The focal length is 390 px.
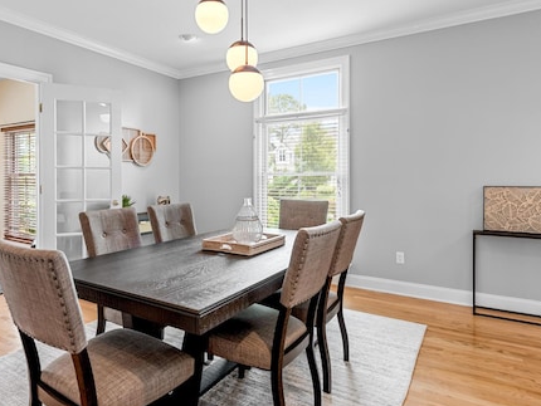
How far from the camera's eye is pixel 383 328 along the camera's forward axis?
323cm

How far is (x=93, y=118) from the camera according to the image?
3.76 m

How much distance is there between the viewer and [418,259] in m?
4.00

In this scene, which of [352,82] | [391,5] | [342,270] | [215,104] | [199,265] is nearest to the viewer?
[199,265]

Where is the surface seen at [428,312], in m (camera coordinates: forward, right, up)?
(3.65, 1.35, -0.94)

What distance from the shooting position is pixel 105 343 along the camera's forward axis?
1.66 meters

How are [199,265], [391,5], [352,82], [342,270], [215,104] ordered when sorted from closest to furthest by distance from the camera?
1. [199,265]
2. [342,270]
3. [391,5]
4. [352,82]
5. [215,104]

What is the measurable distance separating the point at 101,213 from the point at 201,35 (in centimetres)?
230

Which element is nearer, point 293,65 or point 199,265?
point 199,265

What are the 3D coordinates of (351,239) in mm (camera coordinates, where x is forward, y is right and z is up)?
(2325, 452, -201)

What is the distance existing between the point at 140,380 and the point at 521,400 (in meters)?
2.05

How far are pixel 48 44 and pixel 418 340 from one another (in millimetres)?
4078

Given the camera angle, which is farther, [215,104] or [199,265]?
[215,104]

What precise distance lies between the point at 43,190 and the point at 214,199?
206 centimetres

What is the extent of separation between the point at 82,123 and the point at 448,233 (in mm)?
3667

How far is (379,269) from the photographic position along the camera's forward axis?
4196 millimetres

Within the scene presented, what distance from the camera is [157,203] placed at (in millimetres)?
4844

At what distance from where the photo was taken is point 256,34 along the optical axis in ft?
12.7

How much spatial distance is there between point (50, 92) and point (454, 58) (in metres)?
3.77

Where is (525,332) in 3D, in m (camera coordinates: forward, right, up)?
(3.32, 1.93, -0.98)

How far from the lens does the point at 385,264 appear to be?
416 centimetres

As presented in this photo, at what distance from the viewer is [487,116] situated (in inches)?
143
